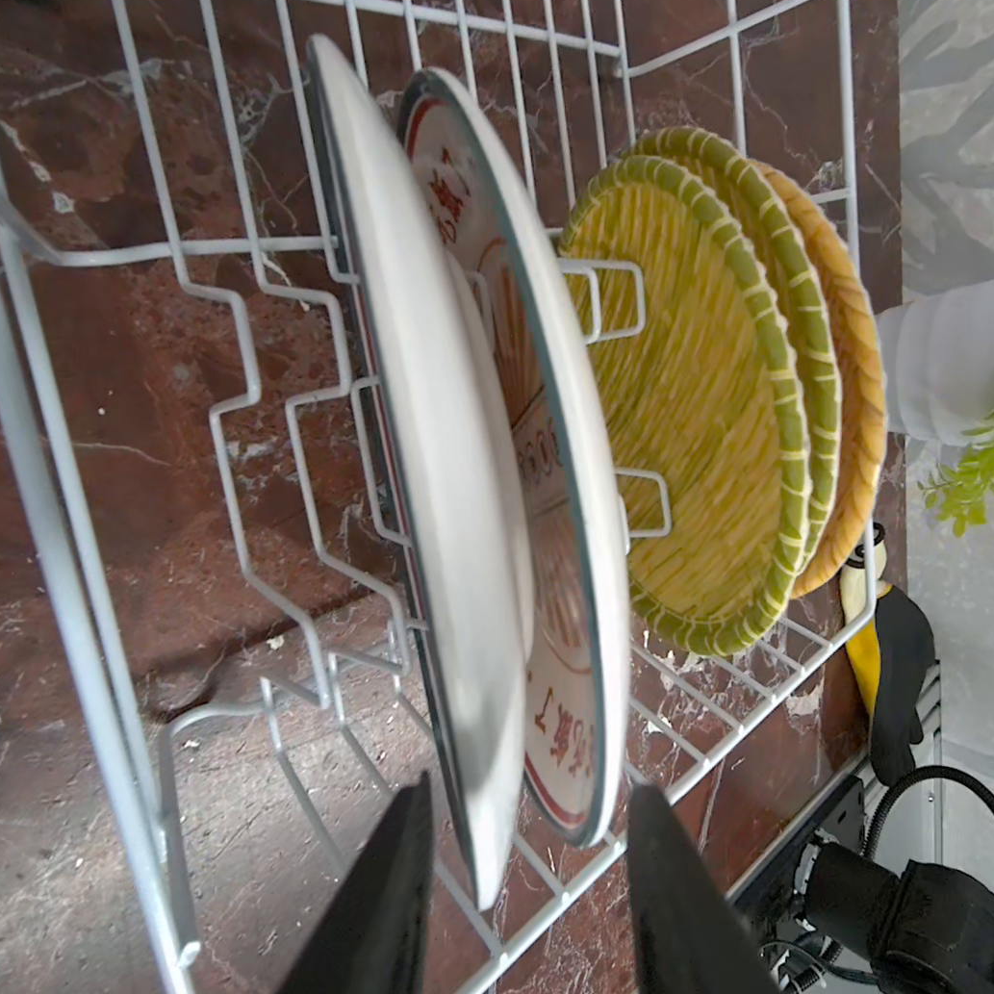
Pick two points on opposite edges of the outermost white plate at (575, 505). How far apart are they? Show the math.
Physical span ≈ 14.3 cm
Edge pixels: (467, 91), (609, 821)
Span in the image = √((609 - 467)² + (821 - 91)²) = 744 px
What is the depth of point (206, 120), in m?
0.230
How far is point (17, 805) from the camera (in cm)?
20.5
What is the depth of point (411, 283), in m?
0.096
